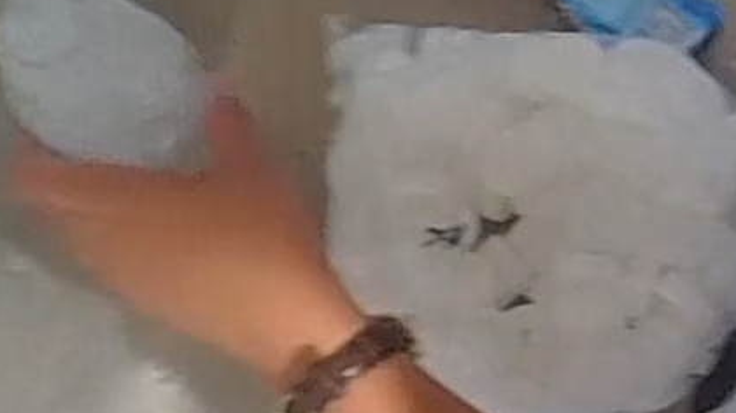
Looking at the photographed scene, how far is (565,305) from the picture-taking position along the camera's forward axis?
0.475 m

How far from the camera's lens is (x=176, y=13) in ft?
2.273

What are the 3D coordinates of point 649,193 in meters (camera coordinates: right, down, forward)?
(0.127, -0.006, 0.482)

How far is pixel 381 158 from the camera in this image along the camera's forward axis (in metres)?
0.509

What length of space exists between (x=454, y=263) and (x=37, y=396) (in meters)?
0.217

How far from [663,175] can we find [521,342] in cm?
10.2

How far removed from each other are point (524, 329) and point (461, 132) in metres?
0.098

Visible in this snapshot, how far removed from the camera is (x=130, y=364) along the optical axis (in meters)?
0.560

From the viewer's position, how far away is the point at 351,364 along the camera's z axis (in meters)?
0.402

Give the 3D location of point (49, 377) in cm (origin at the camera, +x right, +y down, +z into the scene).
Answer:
(-15.3, 8.4, 56.7)

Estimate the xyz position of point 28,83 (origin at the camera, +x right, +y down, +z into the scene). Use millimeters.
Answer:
(-108, -40, 377)

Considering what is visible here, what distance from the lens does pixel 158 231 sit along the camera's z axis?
16.57 inches

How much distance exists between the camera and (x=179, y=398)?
55.6 cm

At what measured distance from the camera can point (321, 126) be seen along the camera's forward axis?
574 millimetres

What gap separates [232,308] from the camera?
0.413 meters

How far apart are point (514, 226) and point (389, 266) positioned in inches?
2.49

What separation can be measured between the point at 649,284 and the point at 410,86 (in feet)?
0.476
